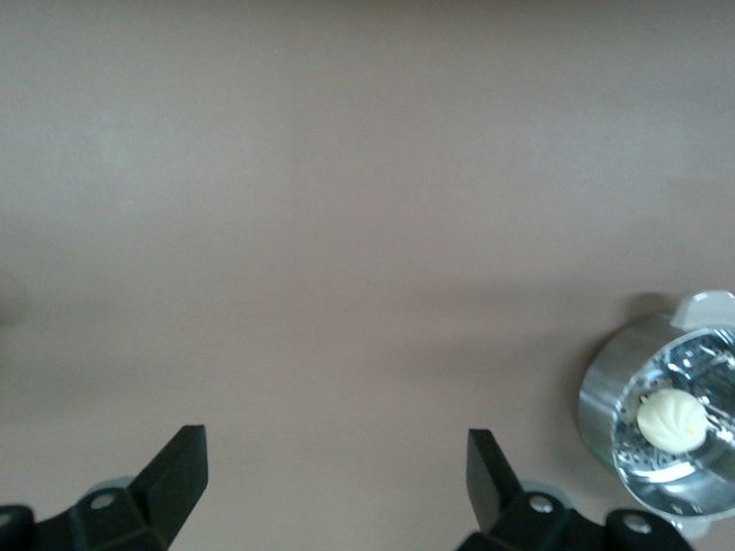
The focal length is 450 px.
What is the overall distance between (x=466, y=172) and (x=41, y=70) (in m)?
0.479

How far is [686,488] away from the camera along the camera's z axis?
59.9 centimetres

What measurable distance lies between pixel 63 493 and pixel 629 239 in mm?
779

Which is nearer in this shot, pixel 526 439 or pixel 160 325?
pixel 160 325

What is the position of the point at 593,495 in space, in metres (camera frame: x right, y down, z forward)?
(0.309, 0.303, 0.611)

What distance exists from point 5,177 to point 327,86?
37.1 cm

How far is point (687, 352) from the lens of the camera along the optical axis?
581 millimetres

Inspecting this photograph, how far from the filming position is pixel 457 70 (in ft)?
1.657

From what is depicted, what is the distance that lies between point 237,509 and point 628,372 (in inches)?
20.21

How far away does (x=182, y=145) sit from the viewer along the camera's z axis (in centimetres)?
49.5

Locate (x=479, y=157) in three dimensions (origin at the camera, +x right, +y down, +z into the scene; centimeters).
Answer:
(12.8, -14.1, 52.3)

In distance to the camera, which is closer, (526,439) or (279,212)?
(279,212)

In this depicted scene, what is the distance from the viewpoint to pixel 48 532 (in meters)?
0.103

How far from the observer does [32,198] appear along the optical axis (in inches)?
19.39

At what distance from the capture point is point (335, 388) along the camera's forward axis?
556 millimetres

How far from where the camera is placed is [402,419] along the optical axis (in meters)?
0.570

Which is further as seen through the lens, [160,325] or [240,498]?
[240,498]

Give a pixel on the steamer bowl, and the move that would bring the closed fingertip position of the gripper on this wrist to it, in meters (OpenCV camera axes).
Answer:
(618, 385), offset (0.300, 0.066, 0.351)
